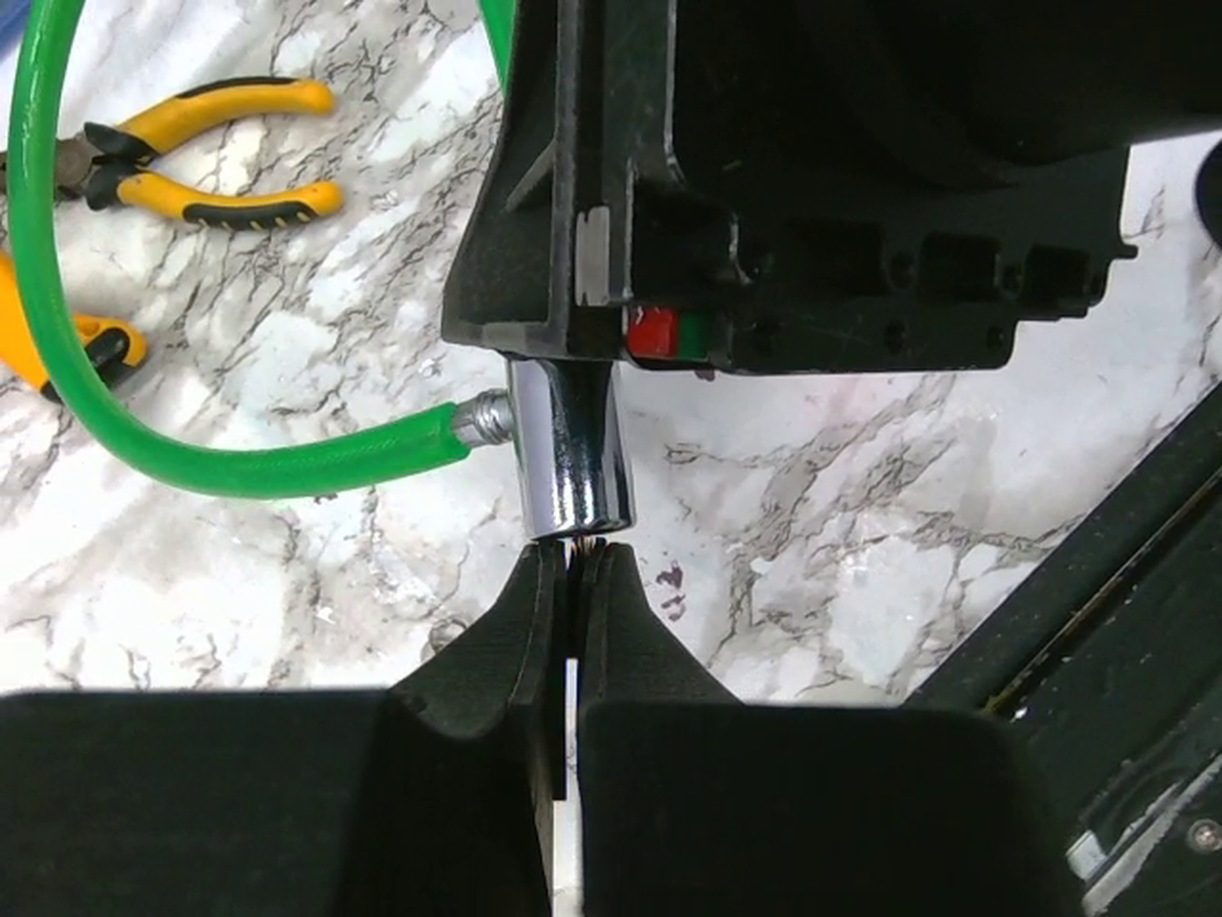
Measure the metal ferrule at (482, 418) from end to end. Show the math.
Physical size ≈ 1.0 cm
Edge pixels: (479, 394), (487, 445)
Size in the image = sqrt((487 - 479)^2 + (445 - 394)^2) = 52 px
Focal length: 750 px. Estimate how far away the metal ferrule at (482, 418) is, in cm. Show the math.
Distance from the camera = focal length * physical size / size in the image = 750 * 1.0 / 52 = 14.4 cm
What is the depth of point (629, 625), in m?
0.099
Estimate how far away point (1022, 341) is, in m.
0.282
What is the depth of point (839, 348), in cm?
8.1
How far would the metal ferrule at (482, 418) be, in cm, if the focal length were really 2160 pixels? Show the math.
Distance from the camera = focal length * physical size / size in the image = 2160 * 1.0 / 52 = 41.5 cm
